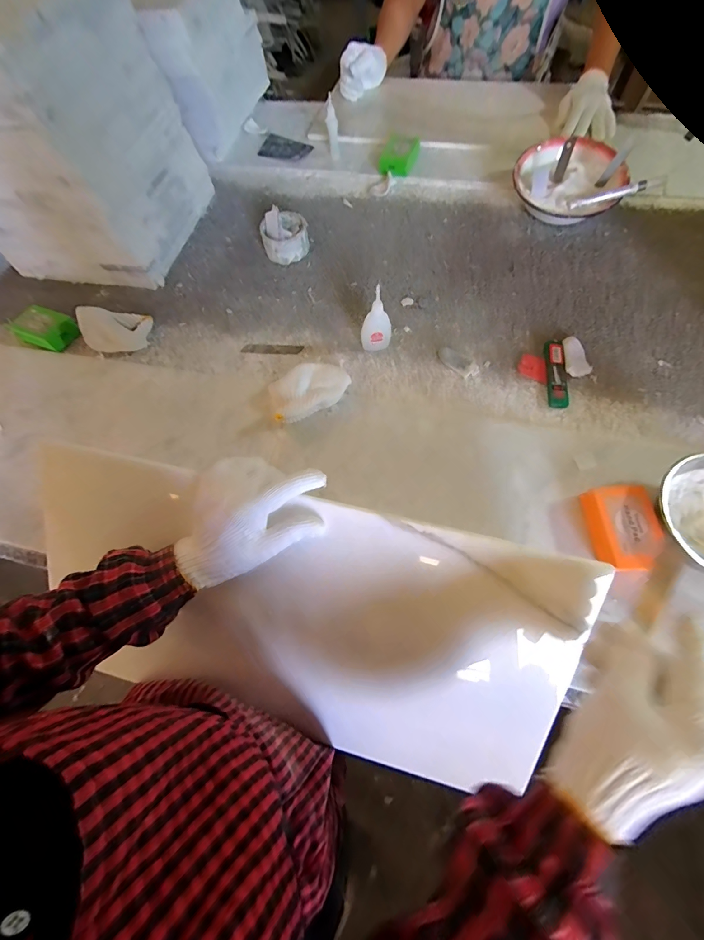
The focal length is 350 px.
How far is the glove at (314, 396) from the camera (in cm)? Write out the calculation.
Opposite edges: (271, 409), (349, 375)
True span across the line of sight: about 12.3 cm
Apparent span = sqrt((349 - 271)^2 + (409 - 375)^2) = 85 px
Depth = focal length * true span / apparent span = 350 * 12.3 / 85 = 50.6 cm
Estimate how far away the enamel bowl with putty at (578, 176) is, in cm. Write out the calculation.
Opposite edges: (512, 181), (630, 181)
True span across the line of sight: about 21.7 cm
Apparent span = 630 - 512 = 118 px
Depth = focal length * true span / apparent span = 350 * 21.7 / 118 = 64.4 cm
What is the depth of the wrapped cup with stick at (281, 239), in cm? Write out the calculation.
Opposite edges: (276, 206), (276, 264)
True span across the line of sight: about 10.5 cm
Apparent span = 264 - 206 = 58 px
Depth = focal length * true span / apparent span = 350 * 10.5 / 58 = 63.4 cm
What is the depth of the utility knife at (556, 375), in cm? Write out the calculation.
Opposite edges: (553, 341), (559, 409)
True span across the line of sight: about 10.1 cm
Apparent span = sqrt((559 - 553)^2 + (409 - 341)^2) = 68 px
Depth = focal length * true span / apparent span = 350 * 10.1 / 68 = 52.0 cm
